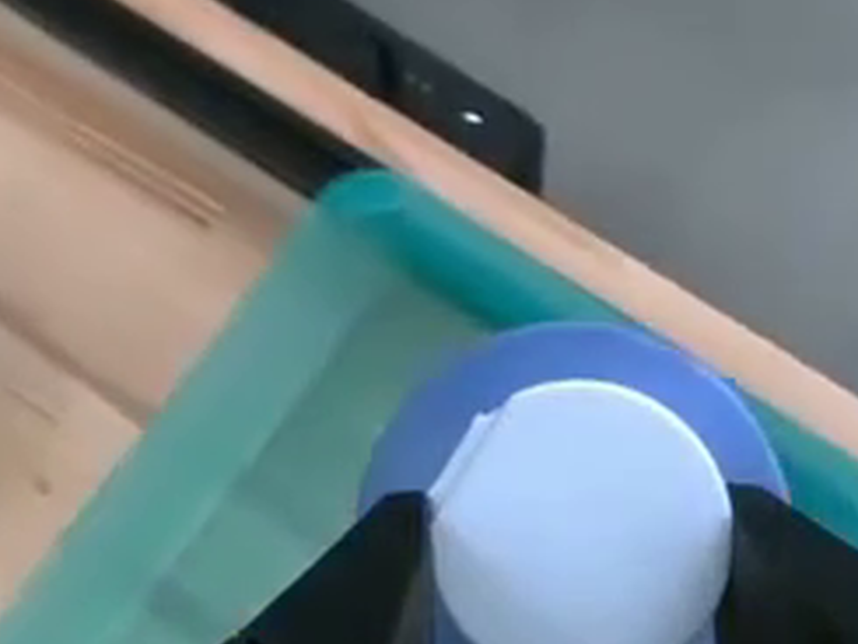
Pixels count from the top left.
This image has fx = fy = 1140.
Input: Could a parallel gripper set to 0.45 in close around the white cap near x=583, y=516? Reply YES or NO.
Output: NO
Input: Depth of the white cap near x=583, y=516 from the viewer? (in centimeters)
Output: 9.9 cm
